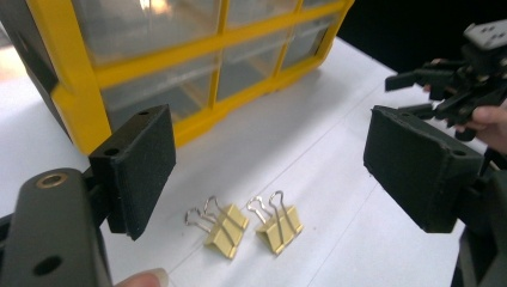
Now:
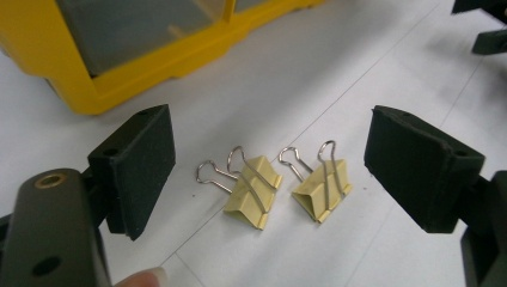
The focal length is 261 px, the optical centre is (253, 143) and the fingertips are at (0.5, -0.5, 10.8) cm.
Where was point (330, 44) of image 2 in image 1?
[292, 118]
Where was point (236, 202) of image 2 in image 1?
[212, 237]
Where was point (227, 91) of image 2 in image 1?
[210, 157]
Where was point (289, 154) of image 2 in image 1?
[256, 204]
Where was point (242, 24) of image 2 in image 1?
[222, 109]
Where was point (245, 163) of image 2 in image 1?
[218, 209]
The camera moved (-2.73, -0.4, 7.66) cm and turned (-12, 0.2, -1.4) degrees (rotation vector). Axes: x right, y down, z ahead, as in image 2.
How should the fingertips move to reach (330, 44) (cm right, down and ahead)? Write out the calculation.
Same point in image 1: (292, 118)
Lens distortion: small
Corrected for the turn = (292, 118) rotated by (12, -0.2, 1.4) degrees = (294, 62)
Shift in x = 294 - 330 = -36 px
Pixels from centre = 294 - 253 = 41 px
Depth = (focal length * move right - pixels from centre * move ahead) / shift = (261 * (-2.73) - 41 * 7.66) / (-36) = (-712.53 - 314.06) / (-36) = -1026.59 / (-36) = 28.5 cm
Right of the camera = (x - centre x) * depth / focal length = (330 - 253) * 28.5 / 261 = 8.4 cm
Down from the camera = (y - centre y) * depth / focal length = (44 - 143) * 28.5 / 261 = -10.8 cm
Offset = (right, down, depth) - fingertips = (8.4, -10.8, 28.5) - (0.5, -0.5, 10.8) = (7.9, -10.3, 17.7) cm
Would closing now pinch that exact spot? no
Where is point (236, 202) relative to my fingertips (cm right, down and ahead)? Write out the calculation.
Same point in image 1: (212, 237)
Lens distortion: small
Corrected for the turn = (212, 237) rotated by (12, -0.2, 1.4) degrees = (212, 178)
Shift in x = 212 - 236 = -24 px
Pixels from centre = 212 - 253 = -41 px
Depth = (focal length * move right - pixels from centre * move ahead) / shift = (261 * (-2.73) - (-41) * 7.66) / (-24) = (-712.53 - (-314.06)) / (-24) = -398.47 / (-24) = 16.6 cm
Right of the camera = (x - centre x) * depth / focal length = (236 - 253) * 16.6 / 261 = -1.1 cm
Down from the camera = (y - centre y) * depth / focal length = (202 - 143) * 16.6 / 261 = 3.8 cm
Offset = (right, down, depth) - fingertips = (-1.1, 3.8, 16.6) - (0.5, -0.5, 10.8) = (-1.6, 4.3, 5.8) cm
Would closing now pinch that exact spot? no
